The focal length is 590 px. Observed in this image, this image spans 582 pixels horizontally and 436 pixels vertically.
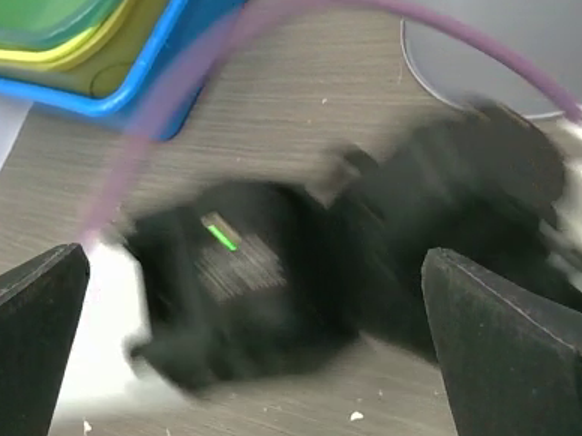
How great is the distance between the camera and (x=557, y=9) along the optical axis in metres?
0.428

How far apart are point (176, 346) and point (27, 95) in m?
0.541

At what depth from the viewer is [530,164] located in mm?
209

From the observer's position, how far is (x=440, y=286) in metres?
0.140

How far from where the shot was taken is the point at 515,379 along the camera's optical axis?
0.101 metres

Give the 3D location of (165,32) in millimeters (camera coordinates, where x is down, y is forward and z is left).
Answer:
(-192, 592, 129)

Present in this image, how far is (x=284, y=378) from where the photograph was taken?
21.8 cm

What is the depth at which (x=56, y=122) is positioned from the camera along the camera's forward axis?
80.2 centimetres

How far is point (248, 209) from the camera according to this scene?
0.748ft

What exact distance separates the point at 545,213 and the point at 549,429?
0.123 meters

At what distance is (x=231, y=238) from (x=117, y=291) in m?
0.047

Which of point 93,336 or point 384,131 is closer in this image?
point 93,336

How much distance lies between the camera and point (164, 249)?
226 millimetres

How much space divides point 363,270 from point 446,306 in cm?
9.0

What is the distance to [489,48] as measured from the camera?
0.470 meters

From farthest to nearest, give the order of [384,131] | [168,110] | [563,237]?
[168,110] → [384,131] → [563,237]

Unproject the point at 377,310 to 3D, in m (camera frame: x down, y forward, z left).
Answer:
(0.035, 0.226, -0.032)

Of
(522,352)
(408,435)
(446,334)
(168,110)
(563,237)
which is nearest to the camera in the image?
(522,352)

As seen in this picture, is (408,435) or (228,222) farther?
(408,435)

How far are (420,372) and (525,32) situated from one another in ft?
0.914

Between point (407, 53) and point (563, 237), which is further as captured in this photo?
point (407, 53)

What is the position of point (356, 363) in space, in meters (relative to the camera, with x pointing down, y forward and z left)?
(0.123, 0.510, -0.055)
